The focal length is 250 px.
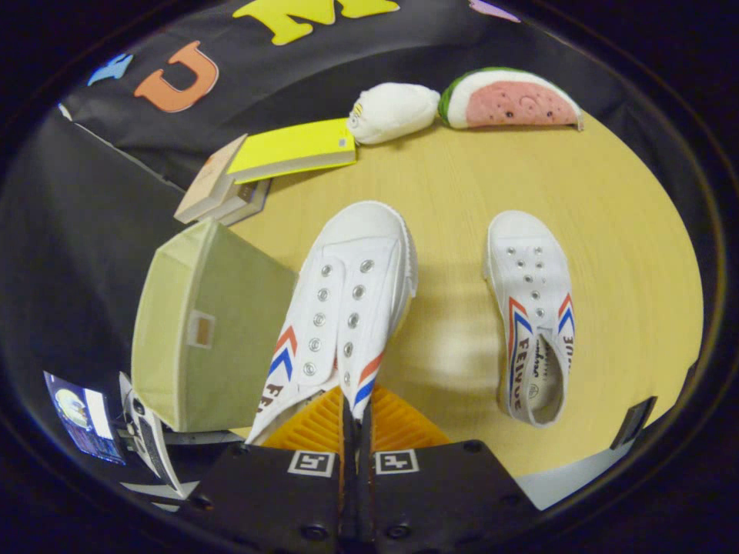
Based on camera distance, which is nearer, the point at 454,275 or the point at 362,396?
the point at 362,396

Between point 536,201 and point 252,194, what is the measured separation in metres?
0.537

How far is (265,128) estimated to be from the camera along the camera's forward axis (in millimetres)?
582

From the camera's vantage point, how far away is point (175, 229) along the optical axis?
781mm

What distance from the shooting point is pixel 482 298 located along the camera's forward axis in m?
0.251

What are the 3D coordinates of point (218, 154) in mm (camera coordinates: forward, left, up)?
(513, 417, 401)

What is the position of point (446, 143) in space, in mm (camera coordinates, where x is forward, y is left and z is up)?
(376, -143, 281)

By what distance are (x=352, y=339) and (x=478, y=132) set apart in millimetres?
477

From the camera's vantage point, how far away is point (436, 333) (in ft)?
0.843

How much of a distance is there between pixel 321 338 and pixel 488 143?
44.2 cm

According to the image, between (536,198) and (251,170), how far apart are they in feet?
1.624

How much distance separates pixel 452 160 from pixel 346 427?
0.422m

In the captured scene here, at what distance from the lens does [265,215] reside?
1.594 ft

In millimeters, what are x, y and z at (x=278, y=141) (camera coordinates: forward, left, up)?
(434, 193, 339)

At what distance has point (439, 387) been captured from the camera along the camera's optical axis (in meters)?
0.230

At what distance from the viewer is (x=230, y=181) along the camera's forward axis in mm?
439

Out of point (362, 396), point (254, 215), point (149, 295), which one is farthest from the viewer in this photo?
point (254, 215)

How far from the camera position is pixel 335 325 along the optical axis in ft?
0.442

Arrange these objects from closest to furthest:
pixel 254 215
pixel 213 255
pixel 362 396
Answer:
pixel 362 396, pixel 213 255, pixel 254 215

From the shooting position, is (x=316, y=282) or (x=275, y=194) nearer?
(x=316, y=282)

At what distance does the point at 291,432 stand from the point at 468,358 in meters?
0.205

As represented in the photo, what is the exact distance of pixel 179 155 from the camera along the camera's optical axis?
23.92 inches

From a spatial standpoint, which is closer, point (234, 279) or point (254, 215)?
point (234, 279)
